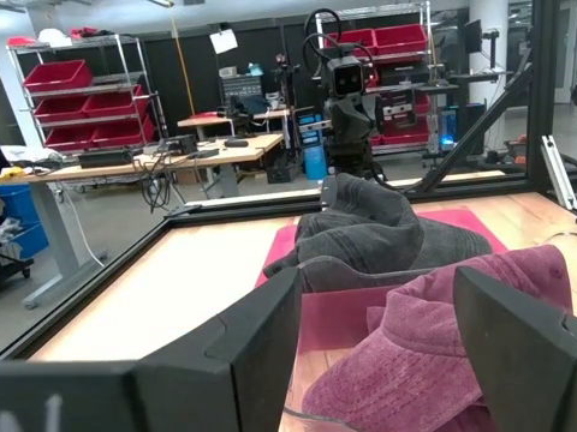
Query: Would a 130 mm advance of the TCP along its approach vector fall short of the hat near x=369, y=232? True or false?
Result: true
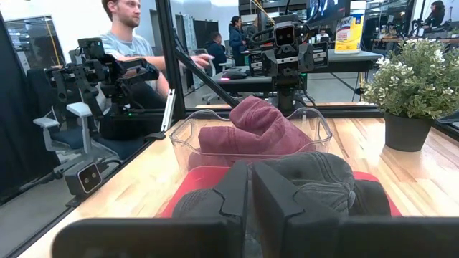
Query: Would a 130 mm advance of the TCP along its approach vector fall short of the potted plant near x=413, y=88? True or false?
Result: true
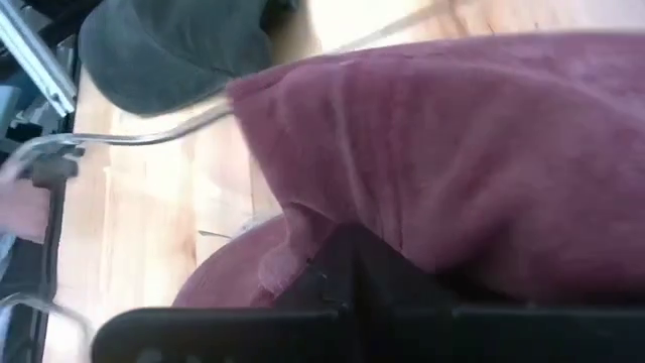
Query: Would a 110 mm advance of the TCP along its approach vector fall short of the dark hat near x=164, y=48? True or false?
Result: true
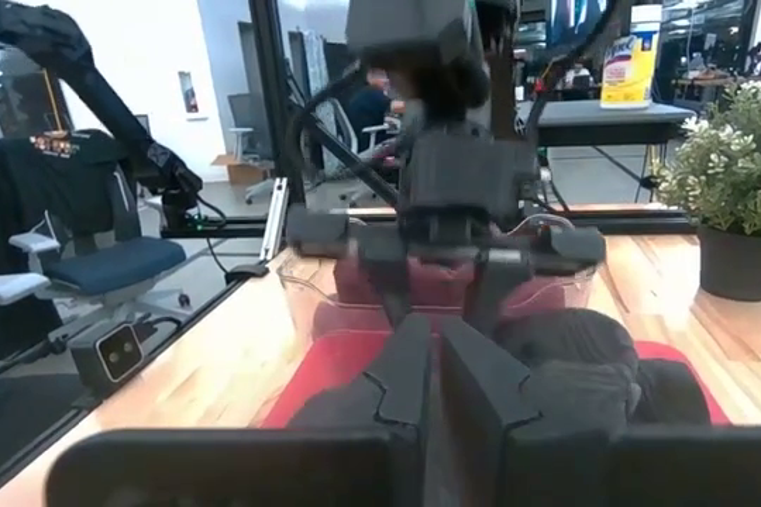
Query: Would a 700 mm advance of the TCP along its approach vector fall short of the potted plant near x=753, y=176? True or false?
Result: false
